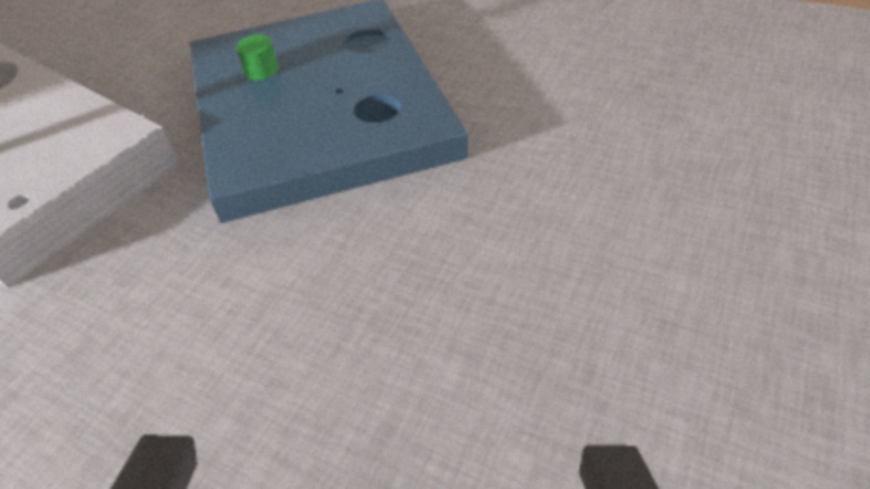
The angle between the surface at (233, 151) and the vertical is 90 deg.
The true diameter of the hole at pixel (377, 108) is 23 mm.
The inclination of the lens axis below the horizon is 48 deg.
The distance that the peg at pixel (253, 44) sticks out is 15 mm.
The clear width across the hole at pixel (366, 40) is 26 mm.
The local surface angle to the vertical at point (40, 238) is 0 deg.
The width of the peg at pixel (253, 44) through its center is 19 mm.
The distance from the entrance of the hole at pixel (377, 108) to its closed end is 11 mm.
